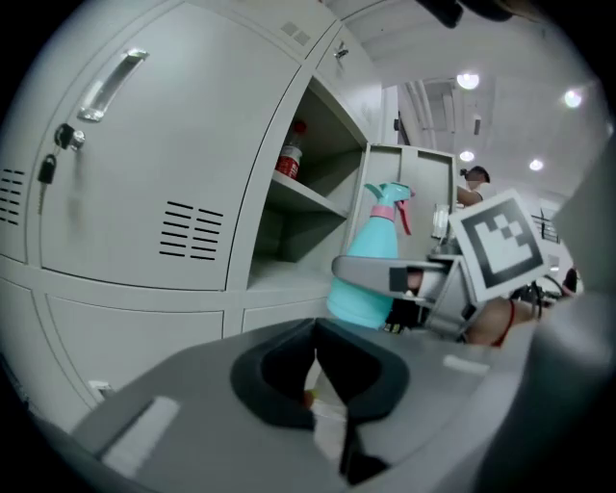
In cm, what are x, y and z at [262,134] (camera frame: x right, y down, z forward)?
(-6.6, -15.6, 16.6)

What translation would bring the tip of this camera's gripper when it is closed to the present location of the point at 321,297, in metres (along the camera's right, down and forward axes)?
(0.019, 0.064, 0.217)

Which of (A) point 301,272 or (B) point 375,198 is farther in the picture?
(A) point 301,272

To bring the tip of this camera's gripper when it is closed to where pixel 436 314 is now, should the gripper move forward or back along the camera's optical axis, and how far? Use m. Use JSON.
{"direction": "back", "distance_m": 0.033}

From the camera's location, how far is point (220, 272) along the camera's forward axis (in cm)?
17.0

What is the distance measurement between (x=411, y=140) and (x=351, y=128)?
4658mm

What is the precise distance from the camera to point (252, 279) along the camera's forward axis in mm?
254

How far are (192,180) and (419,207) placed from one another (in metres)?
0.443

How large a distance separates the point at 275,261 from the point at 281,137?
39.7 centimetres

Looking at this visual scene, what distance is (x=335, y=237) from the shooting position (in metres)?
0.454

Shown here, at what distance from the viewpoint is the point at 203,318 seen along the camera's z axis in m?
0.160

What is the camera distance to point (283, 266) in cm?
44.3

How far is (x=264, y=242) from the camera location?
624mm

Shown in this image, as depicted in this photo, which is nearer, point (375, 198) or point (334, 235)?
point (375, 198)

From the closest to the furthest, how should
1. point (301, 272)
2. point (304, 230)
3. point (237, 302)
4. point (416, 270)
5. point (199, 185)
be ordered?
point (416, 270), point (199, 185), point (237, 302), point (301, 272), point (304, 230)

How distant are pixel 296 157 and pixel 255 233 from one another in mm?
274

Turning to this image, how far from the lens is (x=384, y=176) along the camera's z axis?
345 millimetres

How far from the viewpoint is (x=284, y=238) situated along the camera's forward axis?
0.646 m

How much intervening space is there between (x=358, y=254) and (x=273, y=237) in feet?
1.786

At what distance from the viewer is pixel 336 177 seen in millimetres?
484

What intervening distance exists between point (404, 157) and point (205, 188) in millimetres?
448

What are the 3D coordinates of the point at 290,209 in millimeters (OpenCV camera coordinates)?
(-75, -140, 531)

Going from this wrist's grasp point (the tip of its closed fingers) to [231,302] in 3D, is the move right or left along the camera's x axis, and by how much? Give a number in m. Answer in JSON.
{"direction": "left", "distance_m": 0.121}

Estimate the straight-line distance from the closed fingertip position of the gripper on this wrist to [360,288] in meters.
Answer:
0.056

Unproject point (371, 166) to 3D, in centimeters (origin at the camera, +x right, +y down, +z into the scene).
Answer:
(17.1, -22.8, 36.3)

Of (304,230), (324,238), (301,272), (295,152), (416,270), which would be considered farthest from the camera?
(304,230)

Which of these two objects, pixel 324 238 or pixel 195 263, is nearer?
pixel 195 263
